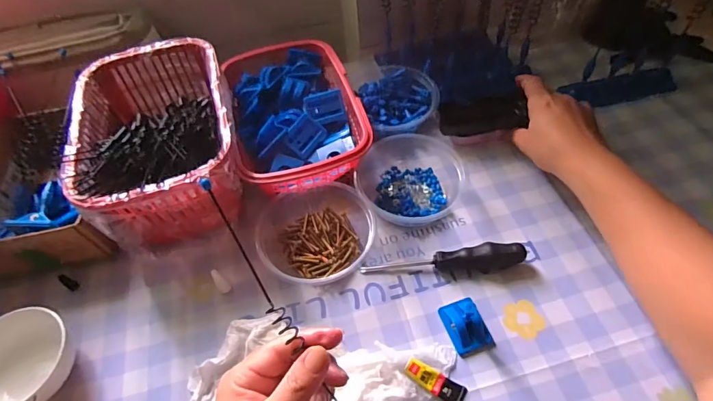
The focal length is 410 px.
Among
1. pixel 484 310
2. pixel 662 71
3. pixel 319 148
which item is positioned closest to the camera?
pixel 484 310

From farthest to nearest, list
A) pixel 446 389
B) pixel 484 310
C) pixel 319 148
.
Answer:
pixel 319 148
pixel 484 310
pixel 446 389

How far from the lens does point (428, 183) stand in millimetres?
468

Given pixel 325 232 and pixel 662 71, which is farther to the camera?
pixel 662 71

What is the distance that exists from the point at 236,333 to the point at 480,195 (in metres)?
0.29

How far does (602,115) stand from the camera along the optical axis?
1.673ft

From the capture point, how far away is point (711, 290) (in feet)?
0.95

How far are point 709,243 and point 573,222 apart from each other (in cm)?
13.0

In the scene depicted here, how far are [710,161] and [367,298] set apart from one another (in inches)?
16.48

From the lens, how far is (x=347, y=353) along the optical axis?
0.37 m

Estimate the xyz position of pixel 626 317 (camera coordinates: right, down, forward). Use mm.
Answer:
(245, 106, 374)

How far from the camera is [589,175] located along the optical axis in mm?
379

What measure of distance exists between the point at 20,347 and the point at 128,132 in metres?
0.22

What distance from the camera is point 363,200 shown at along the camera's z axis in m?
0.43

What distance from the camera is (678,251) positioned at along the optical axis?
0.31 metres

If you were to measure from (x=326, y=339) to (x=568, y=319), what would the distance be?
0.24m

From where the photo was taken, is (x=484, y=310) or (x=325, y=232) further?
(x=325, y=232)

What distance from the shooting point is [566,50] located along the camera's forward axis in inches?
23.36

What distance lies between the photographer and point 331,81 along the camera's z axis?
51.6 centimetres

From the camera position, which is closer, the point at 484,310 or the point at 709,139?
the point at 484,310

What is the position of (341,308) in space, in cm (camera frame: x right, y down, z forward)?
(-1.5, 10.5, 40.1)

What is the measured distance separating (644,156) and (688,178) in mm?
48

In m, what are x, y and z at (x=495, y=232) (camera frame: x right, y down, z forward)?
(0.147, 0.034, 0.437)
